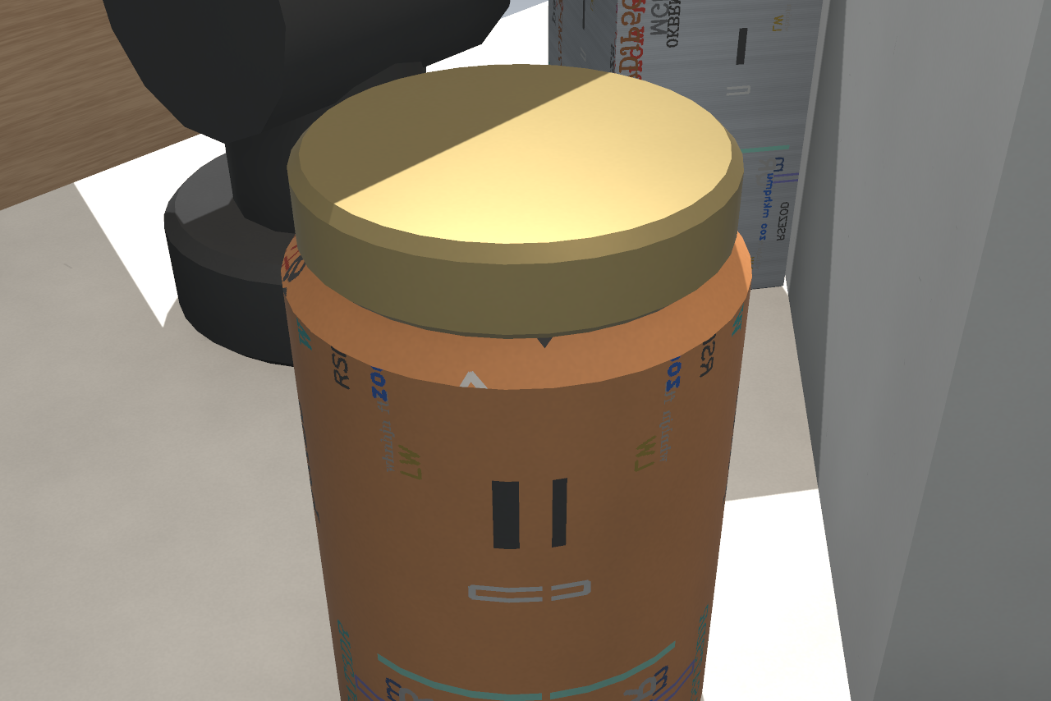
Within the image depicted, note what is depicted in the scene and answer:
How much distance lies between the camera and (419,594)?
187 millimetres

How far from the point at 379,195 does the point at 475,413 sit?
0.110 ft

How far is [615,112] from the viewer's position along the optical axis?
19.0 centimetres

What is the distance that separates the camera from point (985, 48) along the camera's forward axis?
6.86 inches

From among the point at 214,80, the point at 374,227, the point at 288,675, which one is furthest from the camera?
the point at 214,80

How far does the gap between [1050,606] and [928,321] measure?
5.6cm

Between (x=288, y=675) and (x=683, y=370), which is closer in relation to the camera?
(x=683, y=370)

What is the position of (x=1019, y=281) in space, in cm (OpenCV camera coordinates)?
(7.3, -1.0, 17.2)

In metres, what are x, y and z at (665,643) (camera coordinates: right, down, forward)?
(0.024, 0.051, 0.203)

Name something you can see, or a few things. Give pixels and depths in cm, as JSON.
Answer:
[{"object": "jar", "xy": [517, 380], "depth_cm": 16.1}]

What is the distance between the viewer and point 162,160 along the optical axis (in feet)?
1.545

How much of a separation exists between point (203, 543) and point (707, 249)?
6.72 inches

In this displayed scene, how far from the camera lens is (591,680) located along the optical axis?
19.7 centimetres

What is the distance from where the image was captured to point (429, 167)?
17.3 centimetres

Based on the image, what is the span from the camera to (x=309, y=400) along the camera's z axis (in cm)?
18.4

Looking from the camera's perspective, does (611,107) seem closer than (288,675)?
Yes

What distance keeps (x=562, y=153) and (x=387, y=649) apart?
89mm

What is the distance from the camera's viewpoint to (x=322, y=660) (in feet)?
0.839
